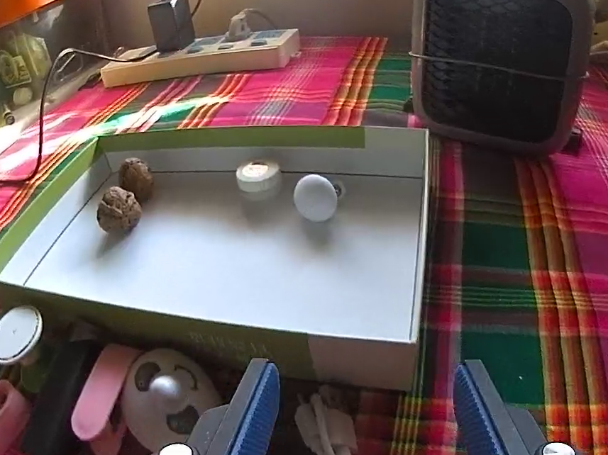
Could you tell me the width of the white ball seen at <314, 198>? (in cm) 2.6 cm
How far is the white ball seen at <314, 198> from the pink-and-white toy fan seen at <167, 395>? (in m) 0.127 m
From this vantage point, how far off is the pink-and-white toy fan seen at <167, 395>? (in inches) 5.7 in
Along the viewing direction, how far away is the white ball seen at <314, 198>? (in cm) 22.9 cm
